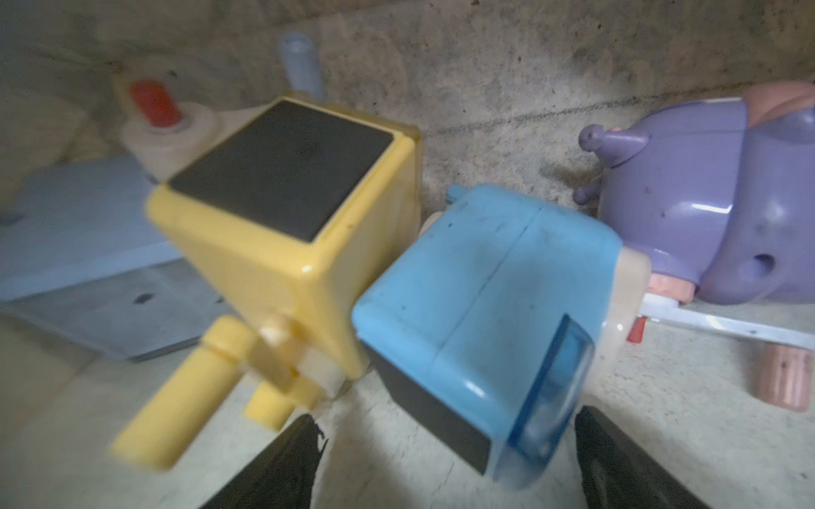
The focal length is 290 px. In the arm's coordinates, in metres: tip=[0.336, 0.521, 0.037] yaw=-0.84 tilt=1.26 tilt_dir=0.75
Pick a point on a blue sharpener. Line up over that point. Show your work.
Blue sharpener: pixel (480, 308)
Where the gripper would land: (428, 423)
Offset right in the image ~ 0.016 m
Offset up in the image ~ 0.014 m
Image right, in the arm's axes = (cos(yaw), sin(yaw)) = (cos(-0.84), sin(-0.84)) = (0.667, -0.745)
Image up, in the arm's axes = (-sin(yaw), cos(yaw)) = (0.745, 0.667)
Move = offset right * image right + offset up * image up = 0.016 * (0.667, -0.745) + 0.014 * (0.745, 0.667) = (0.021, -0.003) m
New position = tip + move = (0.336, 0.521) + (0.021, -0.003) = (0.357, 0.518) m
Length of the move = sqrt(0.021**2 + (-0.003)**2) = 0.021 m
Lined up before moving (within 0.02 m)? 0.021 >= 0.02, so no
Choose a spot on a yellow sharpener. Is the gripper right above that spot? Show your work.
Yellow sharpener: pixel (287, 206)
Where the gripper would land: (428, 423)
Offset right in the image ~ -0.030 m
Offset up in the image ~ 0.025 m
Image right, in the arm's axes = (cos(yaw), sin(yaw)) = (cos(-0.84), sin(-0.84)) = (0.667, -0.745)
Image up, in the arm's axes = (-sin(yaw), cos(yaw)) = (0.745, 0.667)
Move = offset right * image right + offset up * image up = -0.030 * (0.667, -0.745) + 0.025 * (0.745, 0.667) = (-0.001, 0.039) m
New position = tip + move = (0.336, 0.521) + (-0.001, 0.039) = (0.335, 0.560) m
Length of the move = sqrt((-0.001)**2 + 0.039**2) = 0.039 m
Lined up (within 0.02 m)? 0.039 >= 0.02, so no
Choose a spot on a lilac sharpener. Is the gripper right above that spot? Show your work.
Lilac sharpener: pixel (714, 211)
Where the gripper would land: (428, 423)
Offset right in the image ~ 0.106 m
Offset up in the image ~ 0.053 m
Image right, in the arm's axes = (cos(yaw), sin(yaw)) = (cos(-0.84), sin(-0.84)) = (0.667, -0.745)
Image up, in the arm's axes = (-sin(yaw), cos(yaw)) = (0.745, 0.667)
Move = offset right * image right + offset up * image up = 0.106 * (0.667, -0.745) + 0.053 * (0.745, 0.667) = (0.110, -0.044) m
New position = tip + move = (0.336, 0.521) + (0.110, -0.044) = (0.446, 0.477) m
Length of the move = sqrt(0.110**2 + (-0.044)**2) = 0.118 m
Lined up (within 0.02 m)? 0.118 >= 0.02, so no
